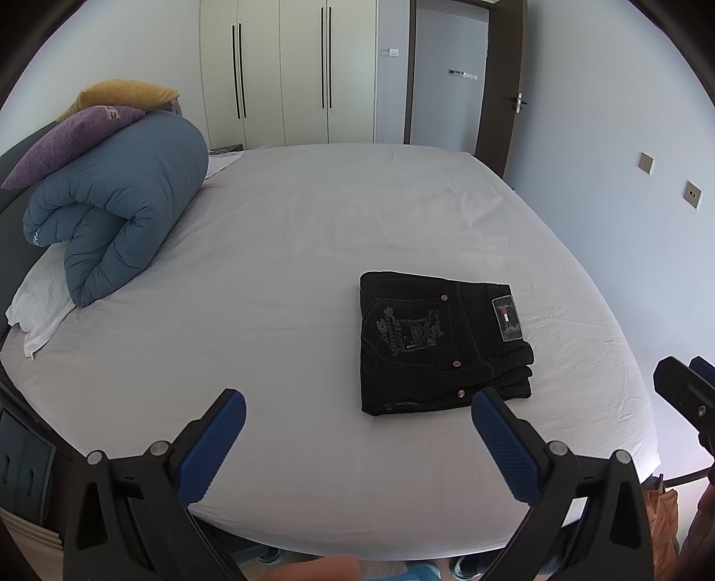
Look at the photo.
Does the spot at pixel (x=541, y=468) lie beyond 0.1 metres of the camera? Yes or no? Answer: no
